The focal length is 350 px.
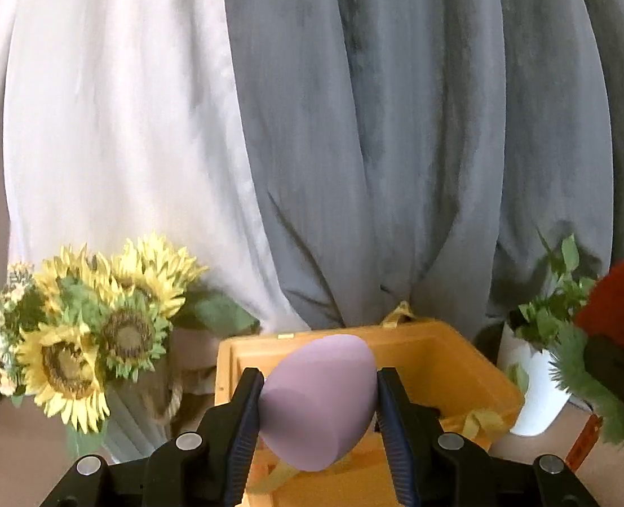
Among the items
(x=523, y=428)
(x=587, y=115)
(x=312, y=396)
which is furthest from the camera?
(x=523, y=428)

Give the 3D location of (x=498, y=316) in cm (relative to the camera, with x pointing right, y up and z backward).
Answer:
(32.8, -10.6, -54.2)

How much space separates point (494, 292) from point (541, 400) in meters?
0.221

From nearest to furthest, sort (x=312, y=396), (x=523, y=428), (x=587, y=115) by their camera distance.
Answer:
(x=312, y=396)
(x=587, y=115)
(x=523, y=428)

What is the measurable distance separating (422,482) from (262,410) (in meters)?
0.056

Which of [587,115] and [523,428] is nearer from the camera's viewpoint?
[587,115]

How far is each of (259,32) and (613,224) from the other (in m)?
0.562

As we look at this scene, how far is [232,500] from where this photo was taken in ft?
0.202

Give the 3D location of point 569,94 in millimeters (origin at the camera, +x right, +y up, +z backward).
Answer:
(345, 229, -340)

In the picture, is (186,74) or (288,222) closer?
(186,74)

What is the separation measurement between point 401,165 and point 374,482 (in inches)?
14.08

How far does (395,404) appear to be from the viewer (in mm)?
90

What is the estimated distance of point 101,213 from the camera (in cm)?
38.4

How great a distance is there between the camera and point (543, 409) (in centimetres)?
35.6

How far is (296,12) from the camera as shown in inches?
13.22

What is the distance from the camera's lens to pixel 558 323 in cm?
31.3

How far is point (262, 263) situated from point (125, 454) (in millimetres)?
320

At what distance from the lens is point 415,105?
0.410m

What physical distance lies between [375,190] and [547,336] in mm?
275

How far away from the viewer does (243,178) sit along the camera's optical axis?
0.473 metres

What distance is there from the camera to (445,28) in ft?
1.218

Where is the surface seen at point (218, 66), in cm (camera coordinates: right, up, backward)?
(-12.7, 25.8, -41.3)
